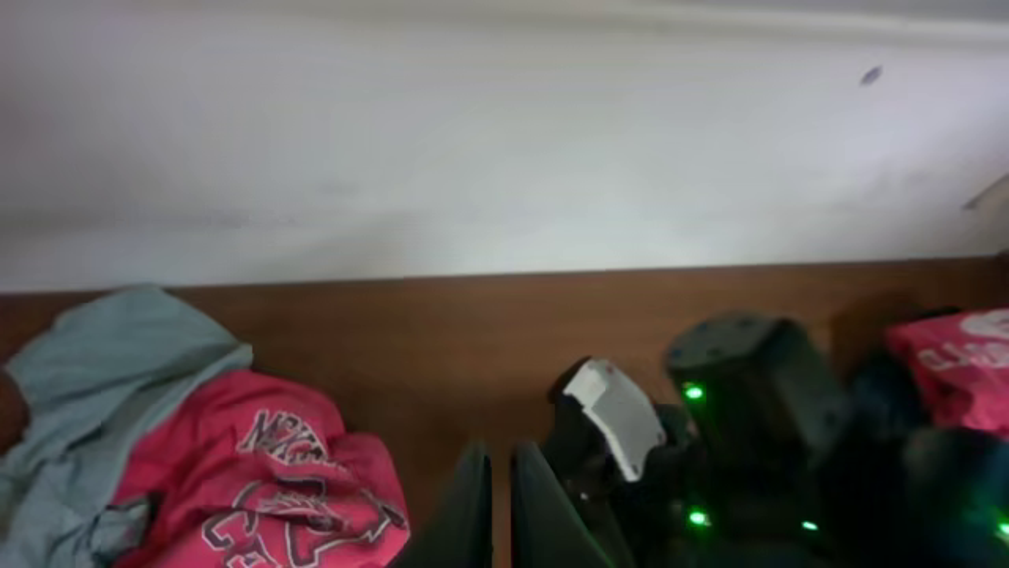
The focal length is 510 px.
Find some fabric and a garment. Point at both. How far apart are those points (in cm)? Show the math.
Fabric: at (271, 486), depth ≈ 45.6 cm
Garment: at (951, 347), depth ≈ 62.5 cm
Gap across the image ≈ 76.7 cm
Depth gap = 62.5 - 45.6 = 16.9 cm
Straight-line distance = √(gap across the image² + depth gap²) = √(76.7² + 16.9²) = 78.5 cm
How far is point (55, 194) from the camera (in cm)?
48.9
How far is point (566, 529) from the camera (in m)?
0.062
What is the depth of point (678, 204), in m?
0.633
